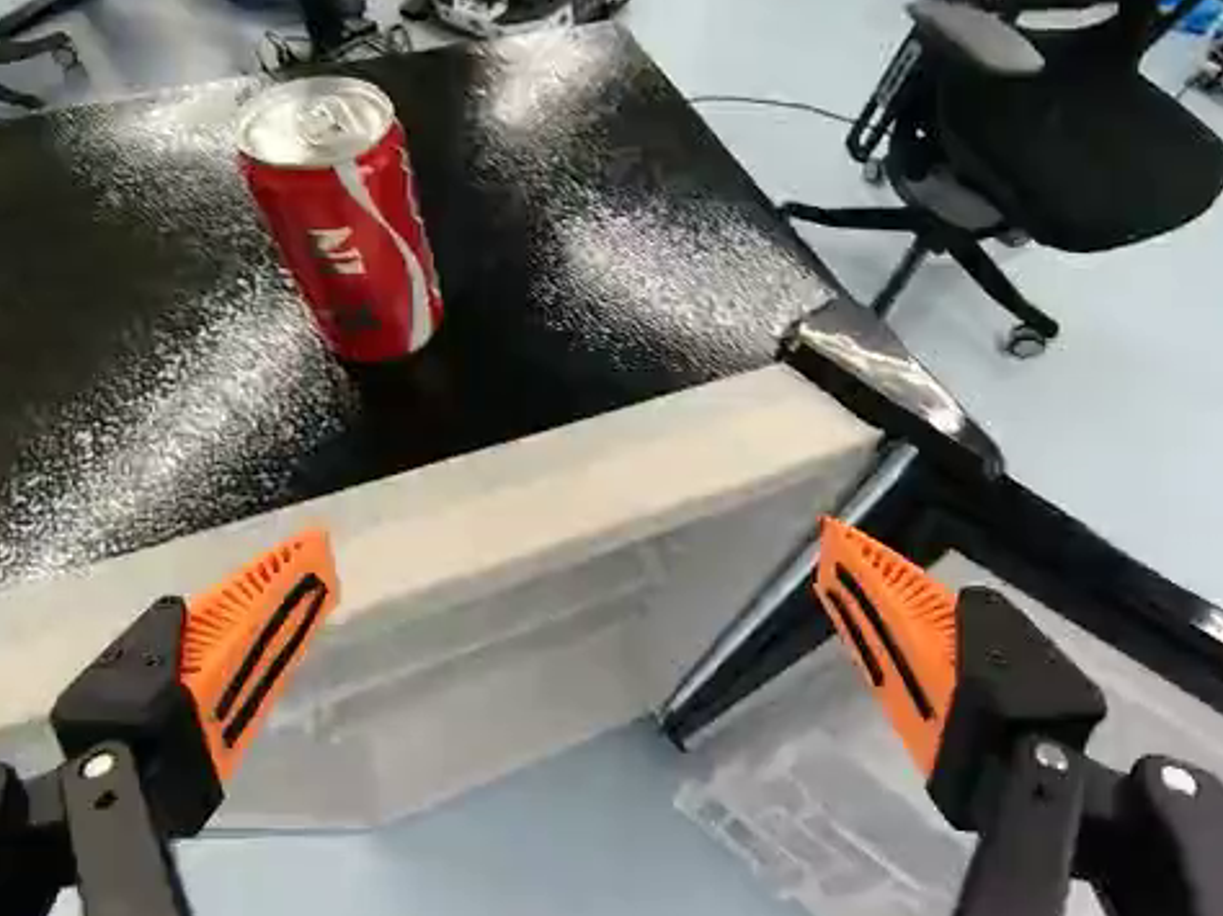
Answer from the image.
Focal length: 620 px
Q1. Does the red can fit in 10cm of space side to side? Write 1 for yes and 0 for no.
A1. 1

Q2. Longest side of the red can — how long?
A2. 11.5cm

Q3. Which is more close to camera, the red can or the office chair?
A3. the red can

